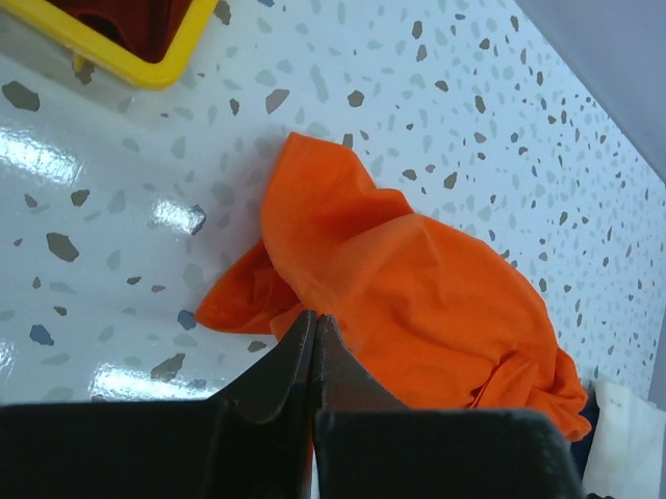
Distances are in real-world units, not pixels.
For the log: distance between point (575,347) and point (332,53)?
Roughly 20.7 inches in a straight line.
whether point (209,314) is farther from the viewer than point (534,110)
no
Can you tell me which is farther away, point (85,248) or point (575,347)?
Probably point (575,347).
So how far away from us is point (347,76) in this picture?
Maybe 14.3 inches.
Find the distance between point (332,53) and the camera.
It's 13.9 inches away.
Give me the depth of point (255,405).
It's 2.7 inches away.
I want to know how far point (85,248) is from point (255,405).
I'd say 9.6 inches.
